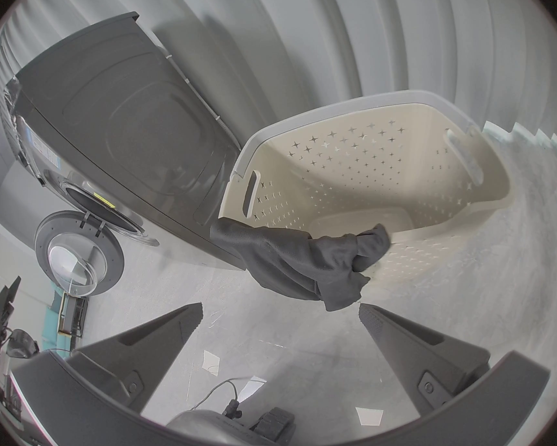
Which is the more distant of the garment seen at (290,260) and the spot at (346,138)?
Of the garment seen at (290,260) and the spot at (346,138), the more remote from the camera is the spot at (346,138).
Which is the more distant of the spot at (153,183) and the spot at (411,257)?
Of the spot at (153,183) and the spot at (411,257), the more remote from the camera is the spot at (153,183).
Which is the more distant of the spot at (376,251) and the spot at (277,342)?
Of the spot at (376,251) and the spot at (277,342), the more remote from the camera is the spot at (277,342).
